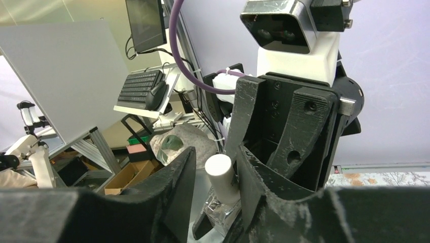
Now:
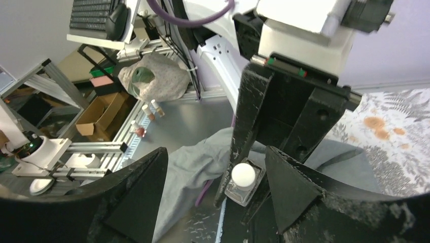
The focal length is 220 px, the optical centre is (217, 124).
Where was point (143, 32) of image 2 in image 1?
[180, 107]
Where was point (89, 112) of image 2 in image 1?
[119, 178]
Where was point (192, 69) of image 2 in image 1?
[219, 139]
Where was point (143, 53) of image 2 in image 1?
[176, 124]
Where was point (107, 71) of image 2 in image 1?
[143, 139]
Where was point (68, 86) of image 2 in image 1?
[107, 152]
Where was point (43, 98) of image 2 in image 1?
[83, 161]
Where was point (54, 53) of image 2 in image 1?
[101, 122]
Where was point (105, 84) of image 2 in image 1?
[138, 151]
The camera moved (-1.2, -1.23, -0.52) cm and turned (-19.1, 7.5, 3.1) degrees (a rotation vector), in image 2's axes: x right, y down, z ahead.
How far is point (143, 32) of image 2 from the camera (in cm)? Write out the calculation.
In image 1: (180, 107)
Lens distortion: small
Corrected for the turn = (180, 107) rotated by (19.1, -7.5, -3.1) degrees = (141, 29)
Disparity in y = 29 - 32 = -3 px, too small to triangulate
Depth ≈ 131.3 cm
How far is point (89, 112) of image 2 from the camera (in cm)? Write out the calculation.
In image 1: (119, 178)
Lens distortion: small
Corrected for the turn = (119, 178) rotated by (19.1, -7.5, -3.1) degrees = (87, 111)
Disparity in x = 87 - 89 = -2 px, too small to triangulate
Depth ≈ 210.4 cm
